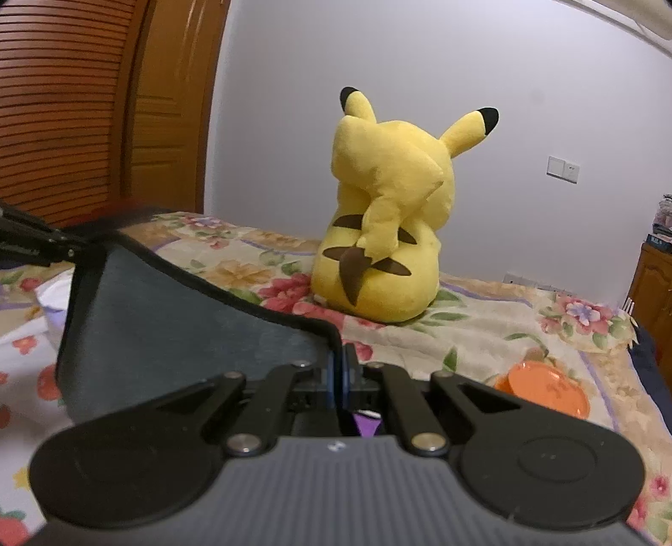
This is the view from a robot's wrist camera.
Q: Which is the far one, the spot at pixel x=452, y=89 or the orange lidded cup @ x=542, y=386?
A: I think the spot at pixel x=452, y=89.
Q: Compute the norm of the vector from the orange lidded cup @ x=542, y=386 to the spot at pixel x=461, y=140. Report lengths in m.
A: My estimate is 0.51 meters.
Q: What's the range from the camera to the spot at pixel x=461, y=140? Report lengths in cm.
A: I'd estimate 54 centimeters.
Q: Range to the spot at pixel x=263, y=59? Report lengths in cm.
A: The spot at pixel x=263, y=59 sits about 146 centimeters away.
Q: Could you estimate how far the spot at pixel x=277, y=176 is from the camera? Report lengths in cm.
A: 166 centimeters or so.
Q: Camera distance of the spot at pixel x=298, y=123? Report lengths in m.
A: The camera is 1.52 meters from the spot at pixel x=298, y=123.
